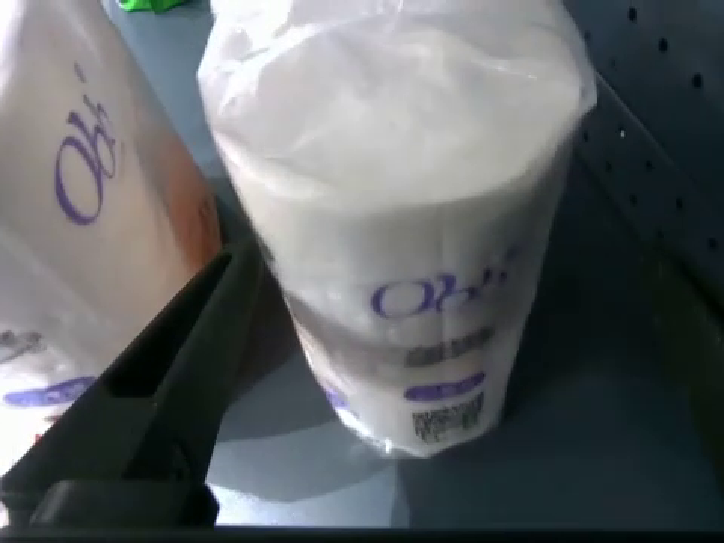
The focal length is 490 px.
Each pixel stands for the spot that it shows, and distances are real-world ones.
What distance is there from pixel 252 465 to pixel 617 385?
15.5 centimetres

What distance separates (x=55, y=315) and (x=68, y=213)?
29 mm

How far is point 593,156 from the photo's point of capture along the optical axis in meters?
0.259

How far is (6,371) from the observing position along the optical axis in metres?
0.147

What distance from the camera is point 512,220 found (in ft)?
0.298

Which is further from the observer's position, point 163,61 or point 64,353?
point 163,61

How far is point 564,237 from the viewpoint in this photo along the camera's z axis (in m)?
0.245

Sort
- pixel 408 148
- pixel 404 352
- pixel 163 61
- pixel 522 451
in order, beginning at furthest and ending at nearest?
pixel 163 61, pixel 522 451, pixel 404 352, pixel 408 148

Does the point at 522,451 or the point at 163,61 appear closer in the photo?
the point at 522,451

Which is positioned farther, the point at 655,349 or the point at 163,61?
the point at 163,61

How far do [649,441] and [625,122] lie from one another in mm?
146

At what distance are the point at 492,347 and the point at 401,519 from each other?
0.301 feet

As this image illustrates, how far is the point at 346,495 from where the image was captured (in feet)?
0.631

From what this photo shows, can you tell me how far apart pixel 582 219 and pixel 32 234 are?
0.229 m

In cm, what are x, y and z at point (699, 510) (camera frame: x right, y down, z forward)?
(12.6, 9.0, 17.6)

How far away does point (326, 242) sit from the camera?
0.294 ft

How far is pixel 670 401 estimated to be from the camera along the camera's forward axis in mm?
197

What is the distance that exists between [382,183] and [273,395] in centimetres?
15.5

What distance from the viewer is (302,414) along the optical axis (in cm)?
21.1

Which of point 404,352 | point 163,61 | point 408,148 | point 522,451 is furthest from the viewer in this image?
point 163,61

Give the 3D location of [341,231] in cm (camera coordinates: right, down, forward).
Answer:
(-0.4, -0.7, 8.7)

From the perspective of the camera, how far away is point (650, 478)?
184mm

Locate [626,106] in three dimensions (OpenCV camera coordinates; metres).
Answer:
(0.125, -0.079, 0.226)
